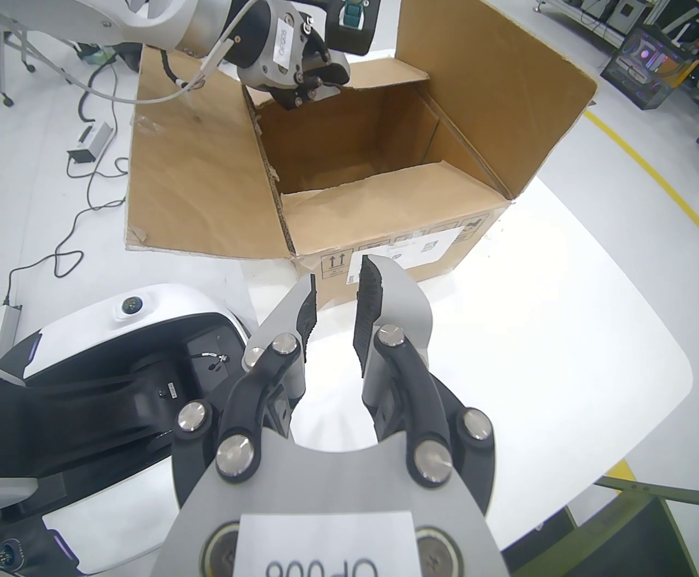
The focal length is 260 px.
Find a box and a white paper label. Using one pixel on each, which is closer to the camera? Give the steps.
Box: pixel (452, 129), depth ≈ 30.8 cm
White paper label: pixel (285, 33), depth ≈ 21.7 cm
Comparison: 21.7 < 30.8
Closer: white paper label
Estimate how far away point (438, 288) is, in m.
0.392
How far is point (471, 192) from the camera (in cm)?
27.2
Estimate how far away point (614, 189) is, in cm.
128.7
